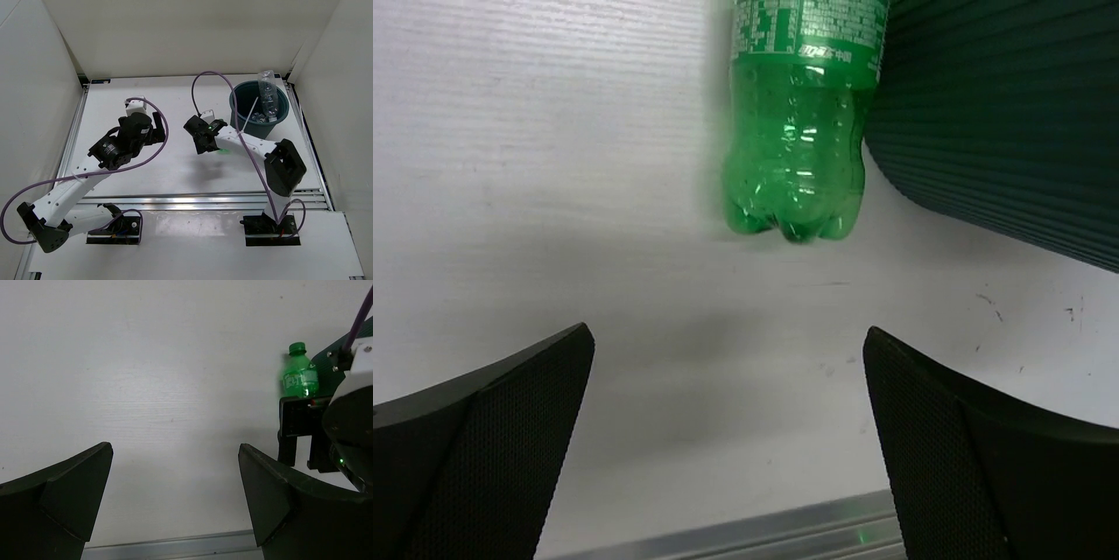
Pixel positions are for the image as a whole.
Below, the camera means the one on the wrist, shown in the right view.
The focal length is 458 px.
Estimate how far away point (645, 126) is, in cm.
19.7
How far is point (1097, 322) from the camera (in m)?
0.340
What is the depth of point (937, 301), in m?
0.282
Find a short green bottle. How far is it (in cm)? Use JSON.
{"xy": [799, 153], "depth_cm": 17.2}
